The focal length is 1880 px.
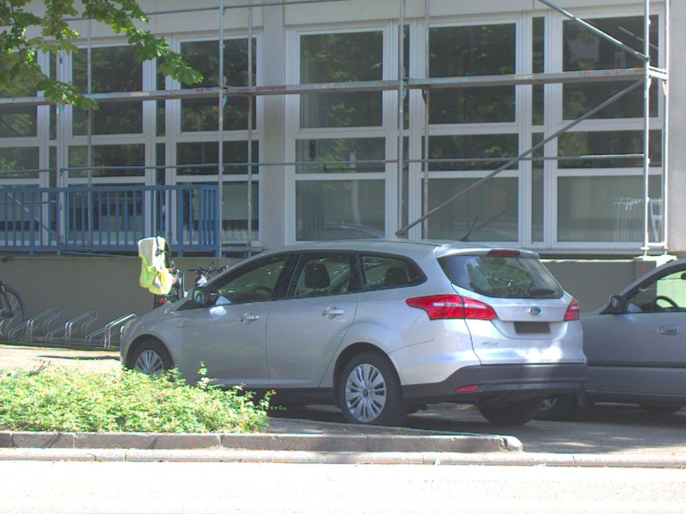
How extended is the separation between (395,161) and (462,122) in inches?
247

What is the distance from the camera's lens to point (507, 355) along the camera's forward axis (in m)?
13.9

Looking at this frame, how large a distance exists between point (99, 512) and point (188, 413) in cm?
321

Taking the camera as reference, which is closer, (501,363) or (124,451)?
(124,451)

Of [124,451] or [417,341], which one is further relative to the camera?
[417,341]

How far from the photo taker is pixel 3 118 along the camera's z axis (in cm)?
2779

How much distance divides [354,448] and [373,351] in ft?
6.02

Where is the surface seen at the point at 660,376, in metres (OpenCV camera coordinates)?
(2.55, 0.96, 15.25)

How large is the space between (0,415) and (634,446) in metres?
4.59

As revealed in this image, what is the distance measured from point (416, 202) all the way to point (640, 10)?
3.50 m

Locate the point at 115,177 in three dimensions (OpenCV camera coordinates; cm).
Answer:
(-317, -110, 2614)

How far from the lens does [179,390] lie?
13.8 metres

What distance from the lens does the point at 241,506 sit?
10.3 meters

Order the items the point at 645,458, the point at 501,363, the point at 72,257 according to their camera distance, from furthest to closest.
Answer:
the point at 72,257
the point at 501,363
the point at 645,458

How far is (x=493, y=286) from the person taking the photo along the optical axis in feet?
46.2

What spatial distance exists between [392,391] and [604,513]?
13.5ft

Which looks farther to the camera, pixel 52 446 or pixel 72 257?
pixel 72 257

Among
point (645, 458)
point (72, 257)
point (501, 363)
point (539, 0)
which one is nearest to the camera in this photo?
point (645, 458)

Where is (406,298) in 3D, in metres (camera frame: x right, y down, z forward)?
(0.47, 0.31, 14.12)

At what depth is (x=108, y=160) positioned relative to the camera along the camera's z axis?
26.1m

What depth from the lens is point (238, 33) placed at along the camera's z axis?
81.7ft

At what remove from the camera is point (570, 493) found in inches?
435

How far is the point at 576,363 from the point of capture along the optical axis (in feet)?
46.7
